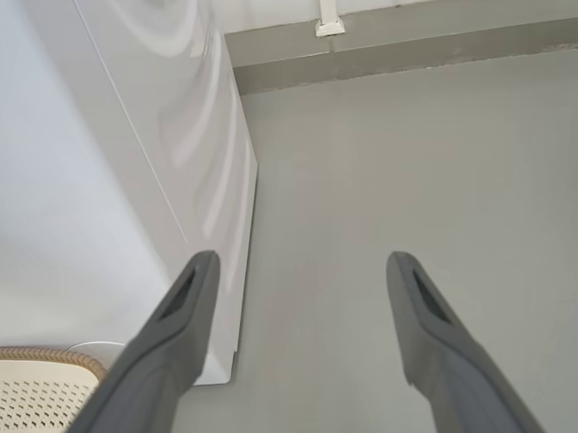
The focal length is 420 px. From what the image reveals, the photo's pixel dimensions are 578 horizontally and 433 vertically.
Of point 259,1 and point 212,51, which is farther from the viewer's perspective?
point 259,1

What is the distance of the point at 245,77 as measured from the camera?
1035 mm

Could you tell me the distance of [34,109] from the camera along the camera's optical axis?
240 mm

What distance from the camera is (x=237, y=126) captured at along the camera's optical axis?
2.205ft

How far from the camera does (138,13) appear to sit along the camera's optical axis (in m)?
0.336

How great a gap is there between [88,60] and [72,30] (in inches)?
0.73

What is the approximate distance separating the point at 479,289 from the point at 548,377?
0.424 ft

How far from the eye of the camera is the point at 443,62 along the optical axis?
39.43 inches

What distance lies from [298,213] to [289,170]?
12.5 centimetres

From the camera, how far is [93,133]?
0.841ft

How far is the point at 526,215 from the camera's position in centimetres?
61.8

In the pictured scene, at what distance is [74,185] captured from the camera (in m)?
0.277

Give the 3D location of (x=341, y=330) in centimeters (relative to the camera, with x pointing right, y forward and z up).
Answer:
(6.4, 52.5, -14.3)

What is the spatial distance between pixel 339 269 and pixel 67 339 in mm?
349

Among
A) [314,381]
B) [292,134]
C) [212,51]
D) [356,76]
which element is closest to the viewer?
[314,381]

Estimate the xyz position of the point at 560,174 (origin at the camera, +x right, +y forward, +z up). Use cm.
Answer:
(42.9, 66.9, 6.6)

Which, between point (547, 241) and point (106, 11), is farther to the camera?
point (547, 241)

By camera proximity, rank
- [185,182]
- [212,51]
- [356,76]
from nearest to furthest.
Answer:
[185,182] → [212,51] → [356,76]

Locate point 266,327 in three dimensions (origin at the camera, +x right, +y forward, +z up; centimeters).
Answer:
(-3.1, 54.4, -14.5)

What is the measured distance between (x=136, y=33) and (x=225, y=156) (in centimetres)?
24.5

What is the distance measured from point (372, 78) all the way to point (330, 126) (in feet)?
0.728

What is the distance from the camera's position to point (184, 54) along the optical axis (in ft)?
1.454

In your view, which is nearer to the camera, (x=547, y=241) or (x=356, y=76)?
(x=547, y=241)
